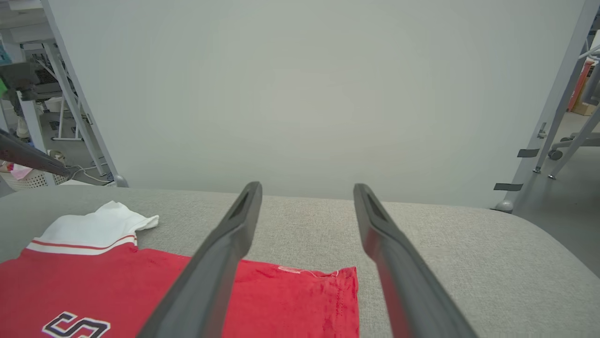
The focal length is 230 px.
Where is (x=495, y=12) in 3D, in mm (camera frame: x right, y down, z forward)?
(367, -292, 407)

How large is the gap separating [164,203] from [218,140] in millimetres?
276

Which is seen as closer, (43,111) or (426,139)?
(426,139)

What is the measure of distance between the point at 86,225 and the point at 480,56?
76.5cm

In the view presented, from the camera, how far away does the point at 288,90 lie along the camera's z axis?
1.787ft

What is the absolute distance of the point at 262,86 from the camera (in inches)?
21.66

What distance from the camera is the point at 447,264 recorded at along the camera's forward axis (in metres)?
0.273

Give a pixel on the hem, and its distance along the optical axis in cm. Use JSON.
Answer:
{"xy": [348, 297], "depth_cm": 22.8}

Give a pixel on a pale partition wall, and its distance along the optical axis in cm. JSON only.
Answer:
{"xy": [304, 94], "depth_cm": 54.2}

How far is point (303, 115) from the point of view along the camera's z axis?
1.861 ft

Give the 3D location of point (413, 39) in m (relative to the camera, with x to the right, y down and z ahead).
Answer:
(0.230, -0.260, 0.453)

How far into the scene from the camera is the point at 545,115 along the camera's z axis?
0.471 m

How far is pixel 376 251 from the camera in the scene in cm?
7.9

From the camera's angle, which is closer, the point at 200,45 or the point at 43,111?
the point at 200,45

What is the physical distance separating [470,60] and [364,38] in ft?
0.716

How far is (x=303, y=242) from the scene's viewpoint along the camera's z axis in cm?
30.9

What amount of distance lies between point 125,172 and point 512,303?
0.994 meters

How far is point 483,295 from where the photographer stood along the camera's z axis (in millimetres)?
234

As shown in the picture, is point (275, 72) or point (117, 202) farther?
point (275, 72)
